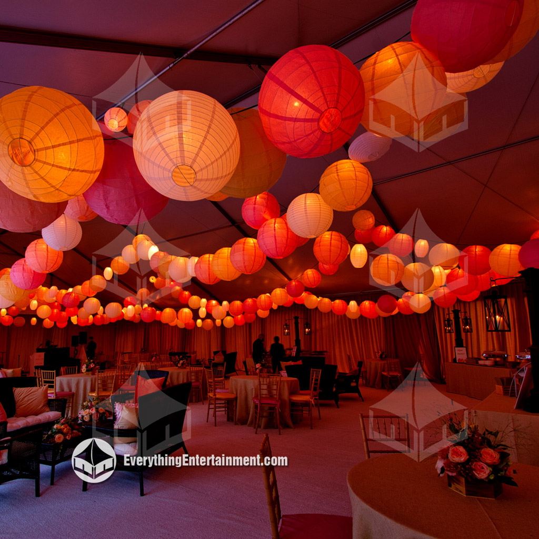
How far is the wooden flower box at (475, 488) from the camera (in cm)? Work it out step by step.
Endpoints: (448, 484), (502, 491)
Physical size ≈ 29.2 cm
Apparent size = sqrt((502 - 448)^2 + (491 - 484)^2) = 54 px
Focal length ≈ 340 px
Distance from the camera = focal length * physical size / apparent size = 340 * 29.2 / 54 = 183.9 cm
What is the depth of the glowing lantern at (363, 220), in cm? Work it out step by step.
Endpoints: (352, 220), (375, 220)
Physical size ≈ 33.0 cm
Apparent size = 375 - 352 = 23 px
Distance from the camera = focal length * physical size / apparent size = 340 * 33.0 / 23 = 487.8 cm
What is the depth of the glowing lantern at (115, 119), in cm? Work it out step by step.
Endpoints: (115, 107), (115, 132)
Physical size ≈ 24.4 cm
Apparent size = 132 - 107 = 25 px
Distance from the camera = focal length * physical size / apparent size = 340 * 24.4 / 25 = 331.8 cm
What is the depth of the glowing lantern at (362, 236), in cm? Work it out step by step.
Endpoints: (354, 235), (372, 235)
Physical size ≈ 28.7 cm
Apparent size = 372 - 354 = 18 px
Distance from the camera = focal length * physical size / apparent size = 340 * 28.7 / 18 = 542.1 cm
